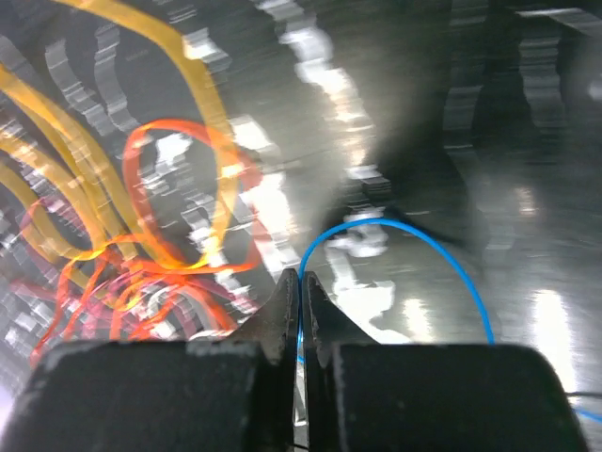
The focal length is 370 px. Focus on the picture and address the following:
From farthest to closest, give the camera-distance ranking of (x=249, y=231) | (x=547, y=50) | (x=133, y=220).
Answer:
(x=133, y=220), (x=249, y=231), (x=547, y=50)

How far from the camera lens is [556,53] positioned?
0.09 meters

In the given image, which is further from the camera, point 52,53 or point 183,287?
point 183,287

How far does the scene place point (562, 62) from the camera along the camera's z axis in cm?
9.1

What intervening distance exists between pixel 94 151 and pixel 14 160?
77 mm

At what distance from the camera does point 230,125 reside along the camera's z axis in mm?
142

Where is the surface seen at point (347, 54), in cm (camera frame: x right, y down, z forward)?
(1.3, -5.3, 11.1)

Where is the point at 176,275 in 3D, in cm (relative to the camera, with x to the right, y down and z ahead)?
(-7.5, 2.7, 21.6)

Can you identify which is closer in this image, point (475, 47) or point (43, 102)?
point (475, 47)

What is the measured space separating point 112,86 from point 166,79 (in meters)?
0.03

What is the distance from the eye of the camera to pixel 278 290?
0.393 feet

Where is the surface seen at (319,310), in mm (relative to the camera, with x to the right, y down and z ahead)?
(4, 22, 101)

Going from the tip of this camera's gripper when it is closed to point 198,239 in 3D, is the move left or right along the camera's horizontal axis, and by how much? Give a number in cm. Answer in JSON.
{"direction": "left", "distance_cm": 5.2}

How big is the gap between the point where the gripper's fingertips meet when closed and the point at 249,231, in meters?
0.04

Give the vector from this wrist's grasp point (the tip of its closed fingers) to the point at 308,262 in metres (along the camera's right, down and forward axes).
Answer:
(0.003, -0.005, 0.017)

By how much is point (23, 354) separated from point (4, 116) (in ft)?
1.28

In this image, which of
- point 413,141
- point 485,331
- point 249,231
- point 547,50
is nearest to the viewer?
point 547,50

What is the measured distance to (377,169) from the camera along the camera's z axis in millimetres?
128

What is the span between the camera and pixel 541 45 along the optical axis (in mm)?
91

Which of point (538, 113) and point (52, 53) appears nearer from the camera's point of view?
point (538, 113)

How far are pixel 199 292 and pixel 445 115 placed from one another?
16.4 centimetres

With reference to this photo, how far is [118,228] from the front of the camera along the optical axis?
0.21m

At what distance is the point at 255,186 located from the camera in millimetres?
154

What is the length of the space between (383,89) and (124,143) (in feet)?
0.41

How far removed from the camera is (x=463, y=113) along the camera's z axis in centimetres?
10.7

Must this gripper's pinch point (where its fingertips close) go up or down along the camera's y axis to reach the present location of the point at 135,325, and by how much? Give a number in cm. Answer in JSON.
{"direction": "down", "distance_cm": 5.2}

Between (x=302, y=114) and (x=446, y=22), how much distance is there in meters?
0.05
